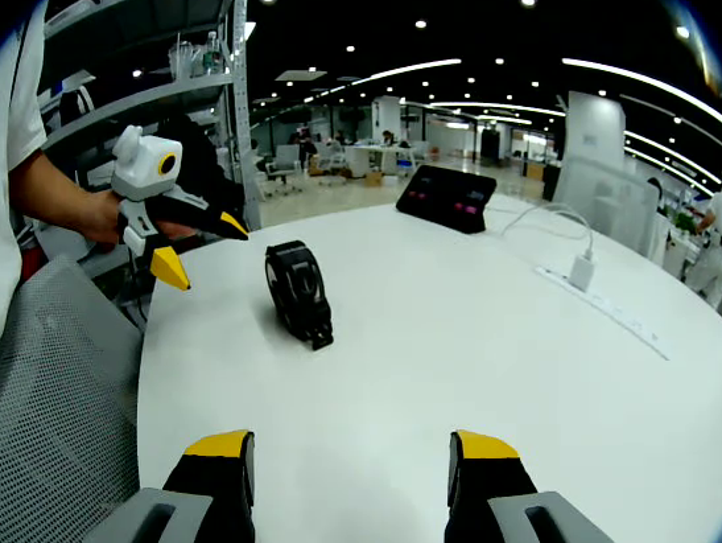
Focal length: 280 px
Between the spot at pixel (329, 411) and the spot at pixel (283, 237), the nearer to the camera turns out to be the spot at pixel (329, 411).
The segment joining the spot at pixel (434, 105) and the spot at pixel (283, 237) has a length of 5823 mm.
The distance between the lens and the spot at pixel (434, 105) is 4951 mm.
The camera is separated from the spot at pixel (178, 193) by 287 mm.
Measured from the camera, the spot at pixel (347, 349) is 262 mm away.
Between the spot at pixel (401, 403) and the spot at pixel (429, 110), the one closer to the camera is the spot at pixel (401, 403).
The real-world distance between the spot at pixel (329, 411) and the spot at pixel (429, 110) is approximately 6105 mm.
